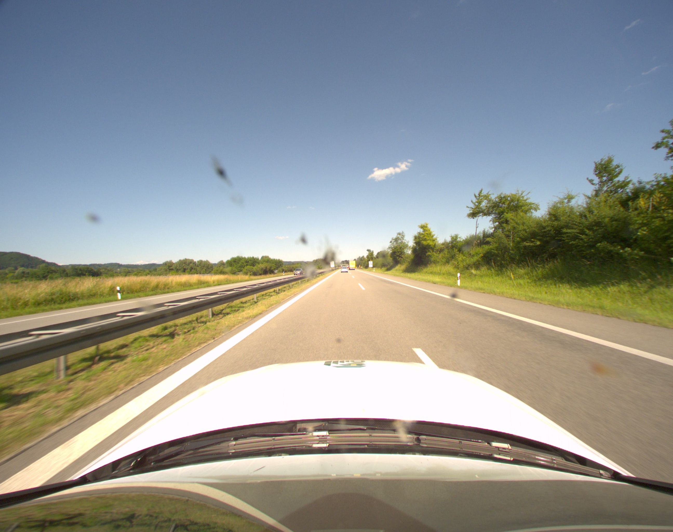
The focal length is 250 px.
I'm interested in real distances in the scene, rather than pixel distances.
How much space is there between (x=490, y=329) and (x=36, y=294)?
26.9 m

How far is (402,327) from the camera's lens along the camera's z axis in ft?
20.2

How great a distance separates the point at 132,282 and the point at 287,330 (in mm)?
26882

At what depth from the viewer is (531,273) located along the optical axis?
15.4m

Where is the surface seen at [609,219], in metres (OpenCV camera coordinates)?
(12.22, -2.01, 11.47)

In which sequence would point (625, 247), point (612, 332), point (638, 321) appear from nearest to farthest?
point (612, 332) → point (638, 321) → point (625, 247)

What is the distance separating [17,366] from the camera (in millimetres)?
2842

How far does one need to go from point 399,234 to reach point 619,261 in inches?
1821

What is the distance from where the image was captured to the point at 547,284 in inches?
521

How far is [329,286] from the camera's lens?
19.8 metres

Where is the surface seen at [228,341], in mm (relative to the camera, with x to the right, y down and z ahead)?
(-2335, 1586, 5233)

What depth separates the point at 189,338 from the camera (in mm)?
5497

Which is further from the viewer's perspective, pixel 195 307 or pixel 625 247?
pixel 625 247

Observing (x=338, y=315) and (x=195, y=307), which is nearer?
(x=195, y=307)

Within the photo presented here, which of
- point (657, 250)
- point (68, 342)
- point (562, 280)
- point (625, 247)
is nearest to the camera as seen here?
point (68, 342)

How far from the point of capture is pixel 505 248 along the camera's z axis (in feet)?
65.1

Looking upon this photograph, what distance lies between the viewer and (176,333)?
19.1 ft

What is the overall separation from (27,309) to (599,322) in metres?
27.4

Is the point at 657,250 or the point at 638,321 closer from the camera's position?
the point at 638,321

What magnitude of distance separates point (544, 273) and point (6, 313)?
1103 inches

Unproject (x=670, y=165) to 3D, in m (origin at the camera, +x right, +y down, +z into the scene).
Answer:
(11.47, -3.41, 8.77)

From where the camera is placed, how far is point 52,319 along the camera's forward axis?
1004 cm

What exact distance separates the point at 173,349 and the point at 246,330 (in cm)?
167
